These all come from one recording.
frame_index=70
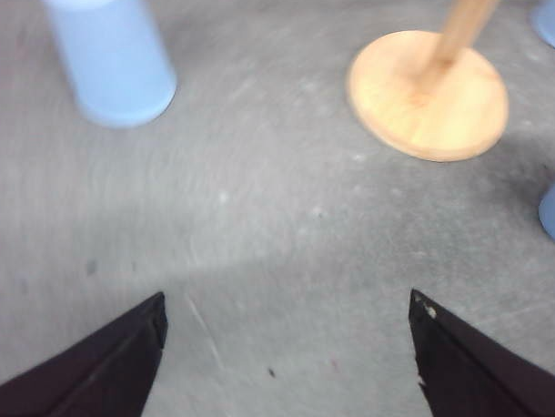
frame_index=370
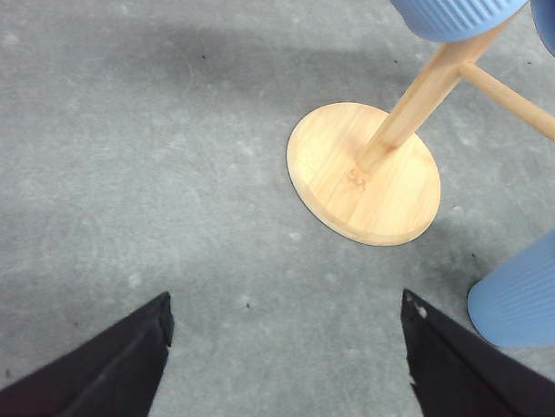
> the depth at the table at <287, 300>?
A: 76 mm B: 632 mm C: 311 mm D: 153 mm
C: 311 mm
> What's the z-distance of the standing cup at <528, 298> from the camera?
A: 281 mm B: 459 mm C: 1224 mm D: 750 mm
A: 281 mm
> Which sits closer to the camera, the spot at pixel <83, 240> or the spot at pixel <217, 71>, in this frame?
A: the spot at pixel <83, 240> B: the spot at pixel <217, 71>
A: the spot at pixel <83, 240>
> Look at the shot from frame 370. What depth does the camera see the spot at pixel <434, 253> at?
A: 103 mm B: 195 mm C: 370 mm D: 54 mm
C: 370 mm
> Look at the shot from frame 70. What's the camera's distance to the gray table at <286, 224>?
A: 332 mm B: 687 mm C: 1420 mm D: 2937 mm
A: 332 mm
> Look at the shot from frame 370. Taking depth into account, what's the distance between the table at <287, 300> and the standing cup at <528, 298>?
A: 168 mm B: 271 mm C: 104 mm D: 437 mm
A: 168 mm
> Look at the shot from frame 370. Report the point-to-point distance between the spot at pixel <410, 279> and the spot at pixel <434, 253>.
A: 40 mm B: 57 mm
A: 40 mm
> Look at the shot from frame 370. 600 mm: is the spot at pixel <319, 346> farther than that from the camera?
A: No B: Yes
A: No
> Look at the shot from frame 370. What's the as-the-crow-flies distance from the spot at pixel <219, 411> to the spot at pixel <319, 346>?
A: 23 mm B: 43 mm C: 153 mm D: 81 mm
D: 81 mm
